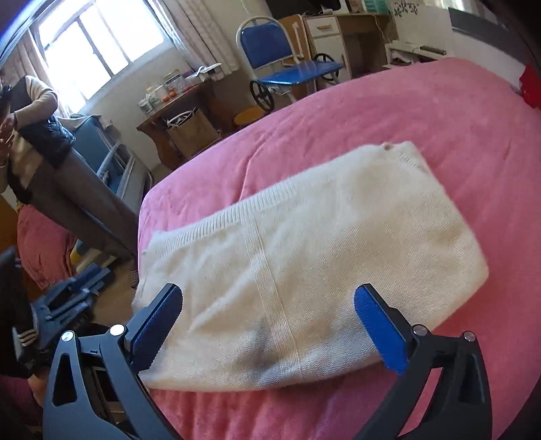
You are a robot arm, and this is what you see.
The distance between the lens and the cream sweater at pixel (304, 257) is 17.5 cm.
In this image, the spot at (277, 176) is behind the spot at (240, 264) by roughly 10.5 cm.
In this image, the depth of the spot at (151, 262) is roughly 25.9 cm.
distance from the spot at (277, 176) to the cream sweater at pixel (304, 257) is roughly 16.3 cm
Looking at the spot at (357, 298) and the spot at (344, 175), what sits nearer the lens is the spot at (357, 298).
